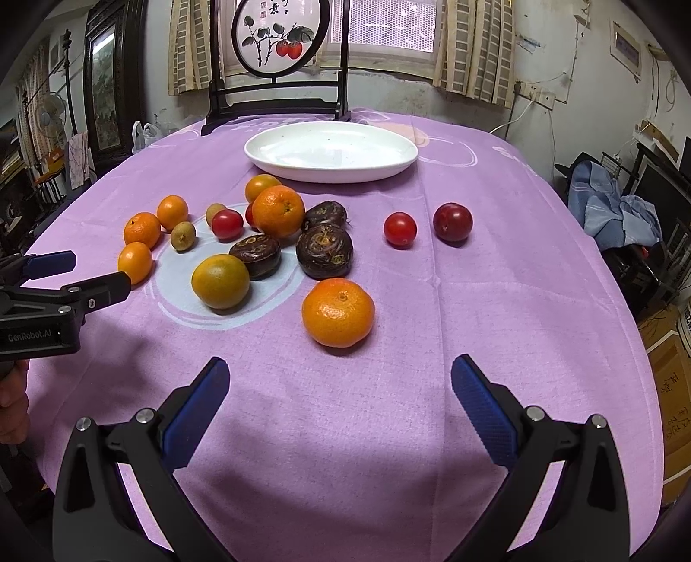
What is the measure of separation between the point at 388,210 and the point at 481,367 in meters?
0.190

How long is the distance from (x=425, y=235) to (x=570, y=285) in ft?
0.559

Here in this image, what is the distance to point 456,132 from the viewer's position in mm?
512

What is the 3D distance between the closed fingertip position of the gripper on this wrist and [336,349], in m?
0.032

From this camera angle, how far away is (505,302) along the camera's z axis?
7.31 inches

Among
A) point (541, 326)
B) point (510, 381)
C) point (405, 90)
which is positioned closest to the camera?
point (510, 381)

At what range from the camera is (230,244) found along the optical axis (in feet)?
0.761

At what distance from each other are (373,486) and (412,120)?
0.676m

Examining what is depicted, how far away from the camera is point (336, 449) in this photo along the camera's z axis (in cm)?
11.7

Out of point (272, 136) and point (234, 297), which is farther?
point (272, 136)

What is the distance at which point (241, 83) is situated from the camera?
97.9cm

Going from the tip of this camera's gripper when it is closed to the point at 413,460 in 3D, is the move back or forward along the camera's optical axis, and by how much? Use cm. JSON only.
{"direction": "back", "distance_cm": 1.8}

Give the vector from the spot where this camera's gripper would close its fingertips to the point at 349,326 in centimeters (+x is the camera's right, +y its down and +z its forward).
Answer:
(0.3, -1.3, 1.5)

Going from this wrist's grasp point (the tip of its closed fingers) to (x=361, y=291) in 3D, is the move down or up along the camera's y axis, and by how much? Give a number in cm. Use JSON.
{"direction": "up", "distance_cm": 3.1}

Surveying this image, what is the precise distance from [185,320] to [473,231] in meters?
0.280

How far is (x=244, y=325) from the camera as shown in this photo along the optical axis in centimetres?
17.1

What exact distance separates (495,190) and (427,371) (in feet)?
1.016

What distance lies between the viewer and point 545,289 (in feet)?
0.641

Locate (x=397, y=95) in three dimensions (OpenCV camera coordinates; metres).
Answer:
(0.245, -0.824, 0.943)

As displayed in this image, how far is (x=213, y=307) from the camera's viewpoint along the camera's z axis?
0.169 meters

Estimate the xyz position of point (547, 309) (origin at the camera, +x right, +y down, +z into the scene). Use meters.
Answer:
(0.177, 0.023, 0.179)

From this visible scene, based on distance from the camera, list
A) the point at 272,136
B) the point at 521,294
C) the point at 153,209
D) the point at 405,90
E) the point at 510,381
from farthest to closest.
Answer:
the point at 405,90
the point at 272,136
the point at 153,209
the point at 521,294
the point at 510,381

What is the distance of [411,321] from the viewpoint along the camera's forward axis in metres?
0.176

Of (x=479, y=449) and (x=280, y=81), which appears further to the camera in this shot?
(x=280, y=81)

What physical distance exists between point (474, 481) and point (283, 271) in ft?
0.650

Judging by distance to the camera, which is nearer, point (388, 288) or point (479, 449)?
point (479, 449)

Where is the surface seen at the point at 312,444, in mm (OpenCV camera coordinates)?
(-15, 83, 118)
